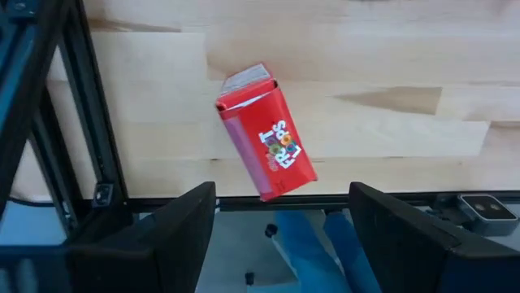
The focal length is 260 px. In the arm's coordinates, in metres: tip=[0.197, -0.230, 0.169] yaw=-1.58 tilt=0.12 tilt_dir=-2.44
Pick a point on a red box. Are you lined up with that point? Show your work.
Red box: at (252, 106)
Going straight down, the gripper lands at: (271, 142)
Error right in the picture ≈ -0.011 m
Error up in the picture ≈ 0.022 m
Picture right, in the arm's axes = (cos(yaw), sin(yaw)) = (cos(-1.58), sin(-1.58)) = (-0.009, -1.000)
Picture up, in the arm's axes = (-sin(yaw), cos(yaw)) = (1.000, -0.009)
Move = error right * picture right + error up * picture up = -0.011 * (-0.009, -1.000) + 0.022 * (1.000, -0.009) = (0.022, 0.011) m
Goal = tip + move = (0.197, -0.230) + (0.022, 0.011) = (0.219, -0.219) m
Length of the move = sqrt(0.022^2 + 0.011^2) = 0.025 m
Lined up (within 0.02 m)? 0.025 >= 0.02, so no
